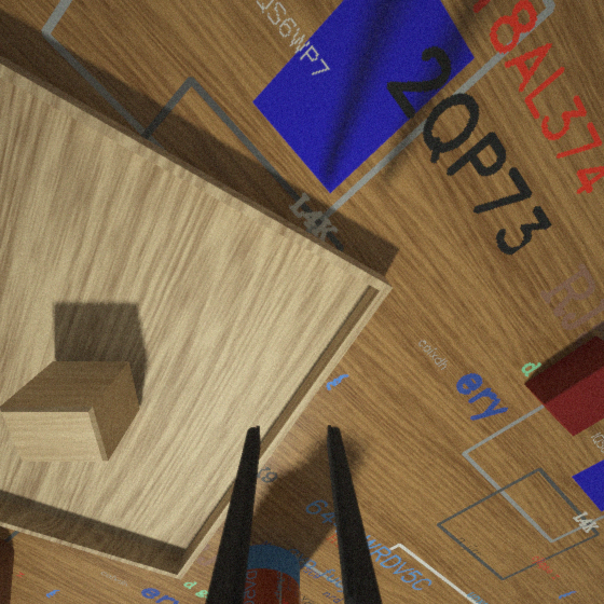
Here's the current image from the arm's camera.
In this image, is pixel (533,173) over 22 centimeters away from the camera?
nope

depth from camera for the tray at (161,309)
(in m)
approximately 0.162 meters

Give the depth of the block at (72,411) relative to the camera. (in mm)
approximately 140 millimeters

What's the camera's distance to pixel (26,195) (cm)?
approximately 14.1 centimeters

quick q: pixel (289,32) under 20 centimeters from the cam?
yep

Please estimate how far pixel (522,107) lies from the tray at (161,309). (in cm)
approximately 17.5 centimeters

